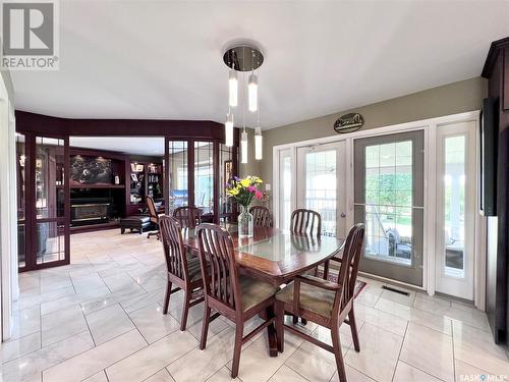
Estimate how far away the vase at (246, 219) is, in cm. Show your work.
Endpoints: (246, 206), (246, 237)
True size ≈ 34.9 cm
Apparent size = 237 − 206 = 31 px
Focal length ≈ 220 px
Depth = focal length × true size / apparent size = 220 × 34.9 / 31 = 247.7 cm
